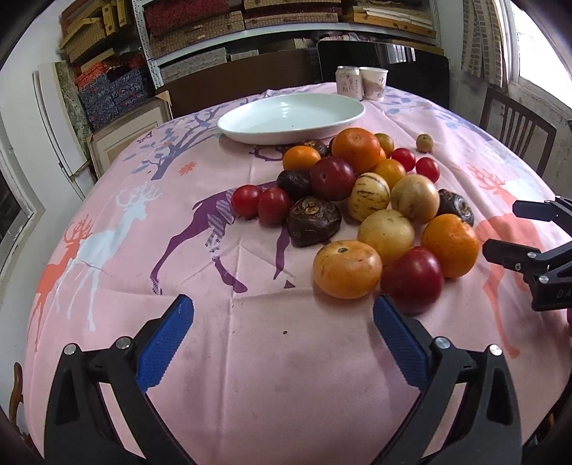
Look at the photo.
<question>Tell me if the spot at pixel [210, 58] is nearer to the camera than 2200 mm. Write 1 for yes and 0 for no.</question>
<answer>1</answer>
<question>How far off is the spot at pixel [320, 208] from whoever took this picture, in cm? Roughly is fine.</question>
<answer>17 cm.</answer>
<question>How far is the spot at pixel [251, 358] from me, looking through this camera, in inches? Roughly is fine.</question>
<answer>5 in.</answer>
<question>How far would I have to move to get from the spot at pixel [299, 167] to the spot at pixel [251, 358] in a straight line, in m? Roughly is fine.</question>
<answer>0.18 m.</answer>
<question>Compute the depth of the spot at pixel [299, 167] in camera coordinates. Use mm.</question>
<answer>214 mm.</answer>
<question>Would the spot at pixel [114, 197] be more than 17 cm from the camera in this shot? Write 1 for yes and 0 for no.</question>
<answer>1</answer>
